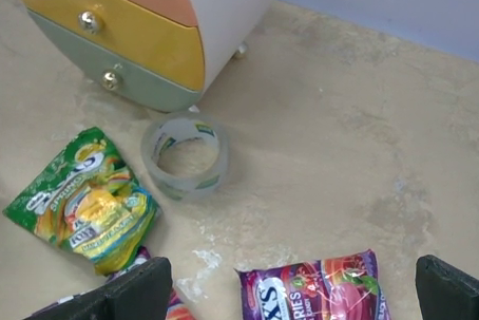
How far is it, along the gripper's heading, from the fingertips to the shiny purple snack packet, in centimetres? Leave out the unit.
9.7

How far do I need to slide sideways to line up with the shiny purple snack packet, in centimetres? Leave out the unit. Count right as positive.
2.5

